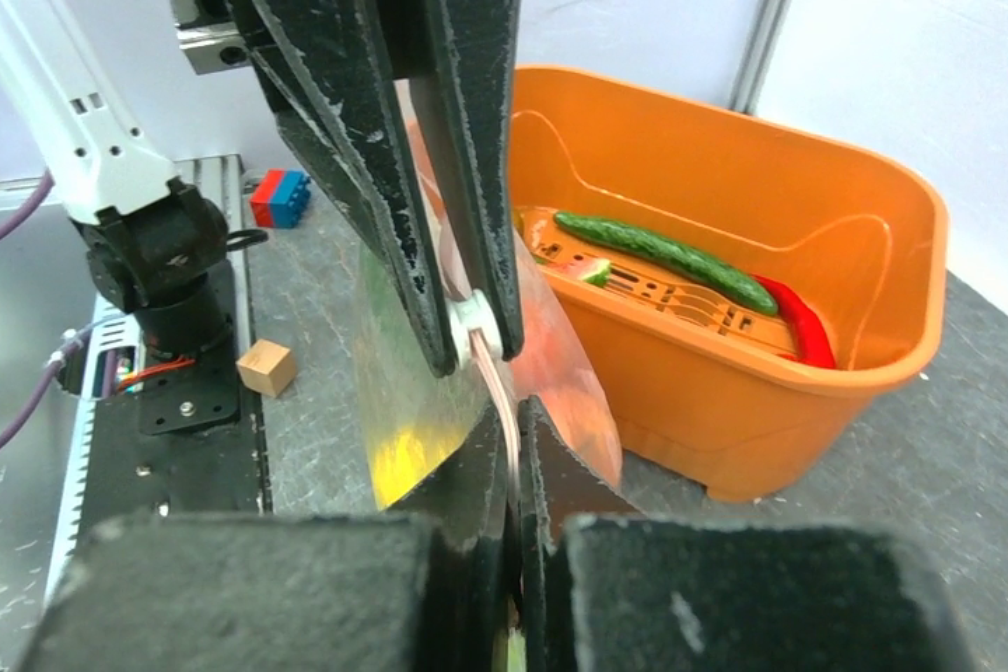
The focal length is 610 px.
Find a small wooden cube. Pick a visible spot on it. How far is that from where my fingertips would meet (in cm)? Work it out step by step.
Where the fingertips would meet: pixel (515, 406), depth ≈ 15.0 cm
Small wooden cube: pixel (266, 363), depth ≈ 46.8 cm
Forward = object depth - fingertip depth = 46.8 - 15.0 = 31.8 cm
Right of the fingertips ≈ -19.6 cm
Down from the fingertips ≈ 0.3 cm
Straight-line distance = sqrt(forward^2 + right^2 + down^2) = sqrt(31.8^2 + (-19.6)^2 + 0.3^2) = 37.4 cm
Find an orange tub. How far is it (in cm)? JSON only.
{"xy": [794, 203], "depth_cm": 51.8}
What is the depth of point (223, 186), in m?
0.681
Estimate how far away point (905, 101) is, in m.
0.688
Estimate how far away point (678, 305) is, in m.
0.549
